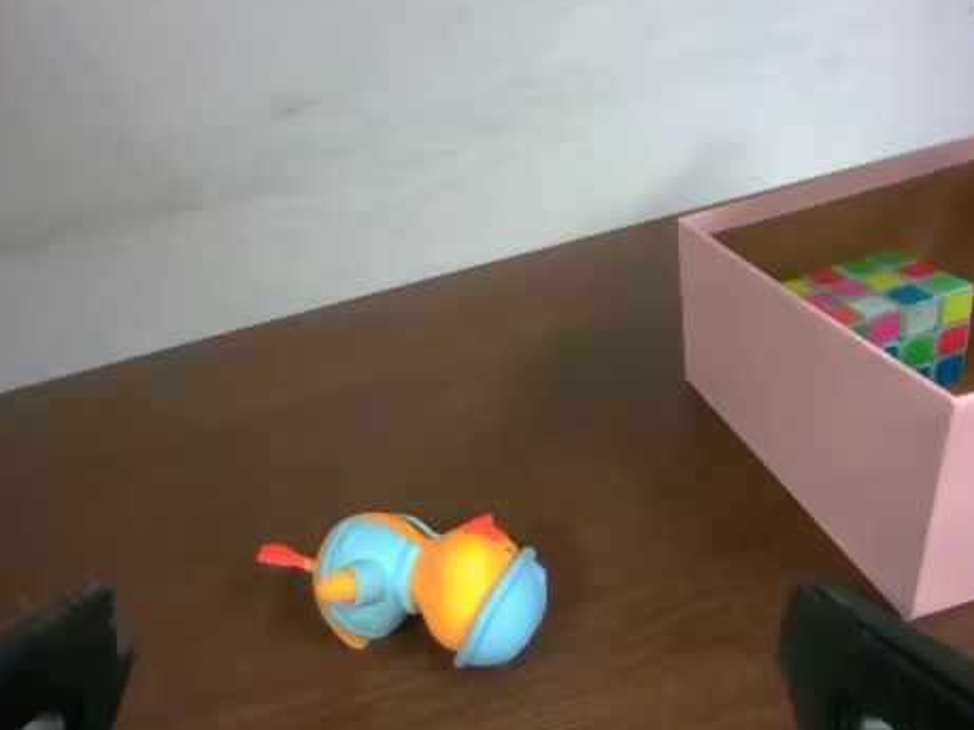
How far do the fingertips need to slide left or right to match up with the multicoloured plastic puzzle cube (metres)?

For the multicoloured plastic puzzle cube: 0.21 meters to the right.

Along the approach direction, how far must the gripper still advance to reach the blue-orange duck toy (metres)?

0.14 meters.

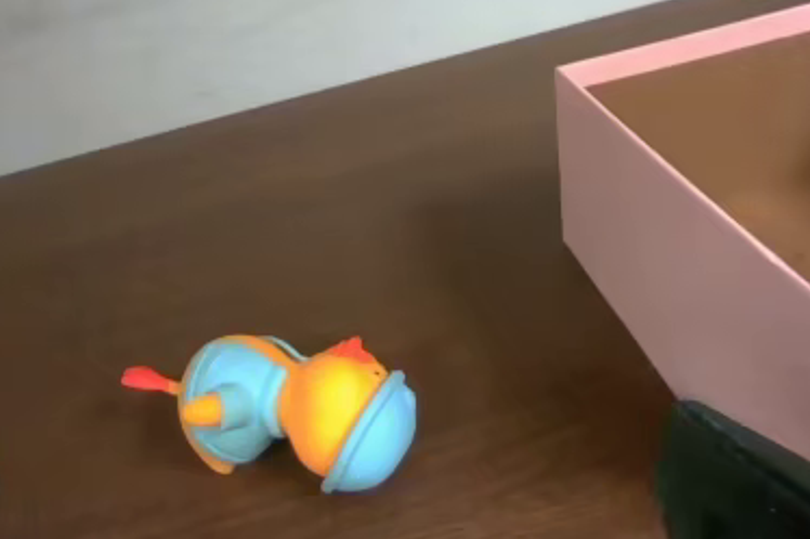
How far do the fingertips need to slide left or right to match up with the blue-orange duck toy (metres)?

For the blue-orange duck toy: 0.03 meters to the left.

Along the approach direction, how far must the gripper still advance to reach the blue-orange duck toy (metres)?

0.14 meters.

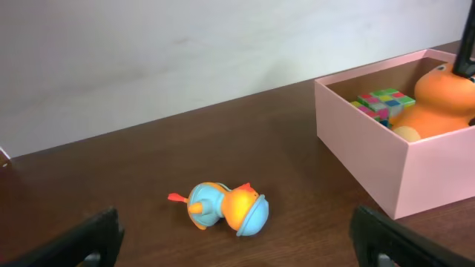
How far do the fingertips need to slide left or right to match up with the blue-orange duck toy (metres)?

For the blue-orange duck toy: 0.03 meters to the left.

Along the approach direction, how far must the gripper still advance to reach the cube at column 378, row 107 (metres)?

0.25 meters.

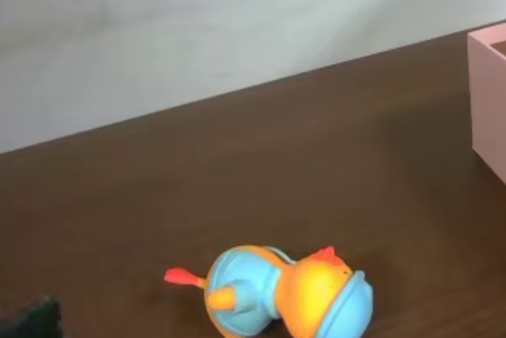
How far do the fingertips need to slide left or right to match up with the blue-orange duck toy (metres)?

For the blue-orange duck toy: 0.03 meters to the left.

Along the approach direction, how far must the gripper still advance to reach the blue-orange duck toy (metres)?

0.14 meters.

